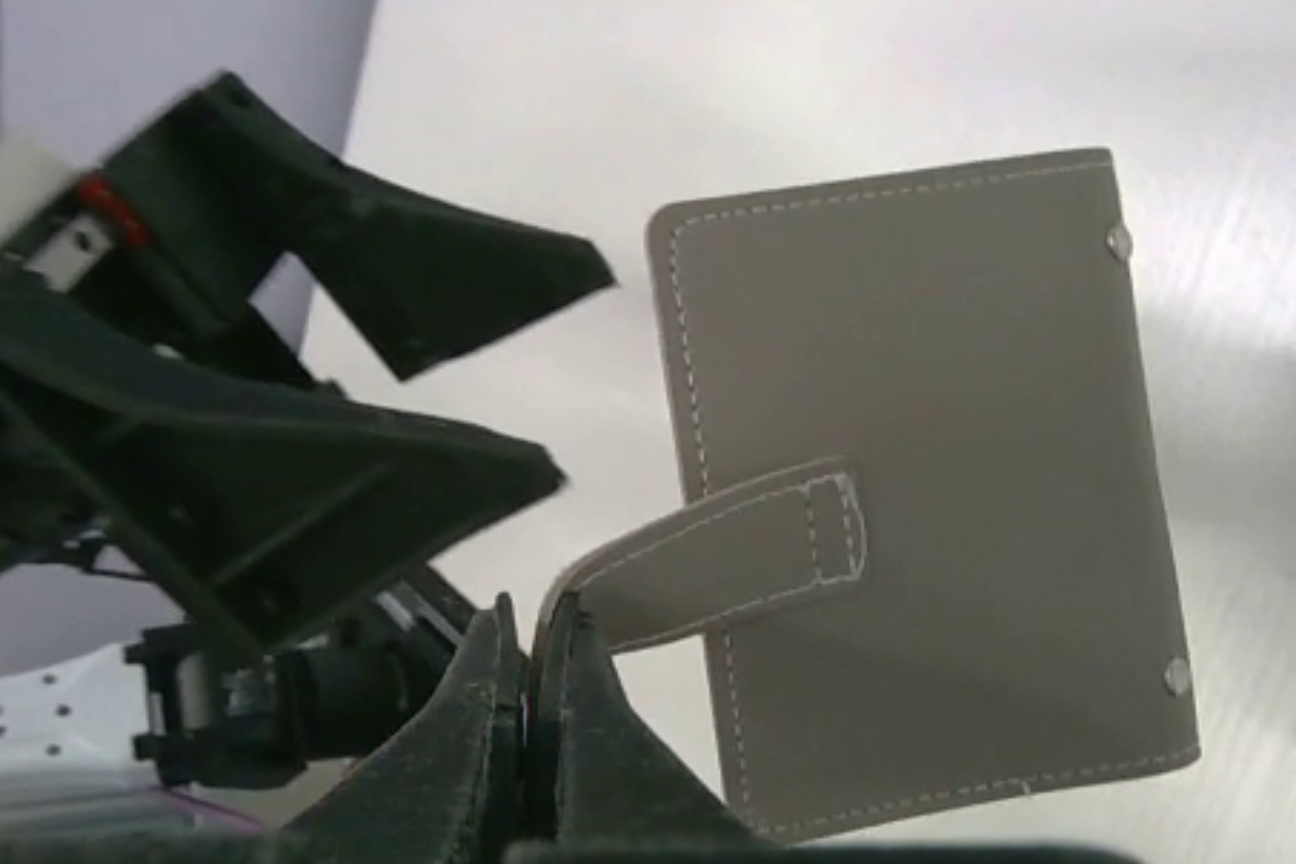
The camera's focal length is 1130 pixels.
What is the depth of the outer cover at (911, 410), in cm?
18.0
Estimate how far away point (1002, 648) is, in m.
0.179
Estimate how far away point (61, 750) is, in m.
0.516
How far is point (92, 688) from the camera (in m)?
0.535
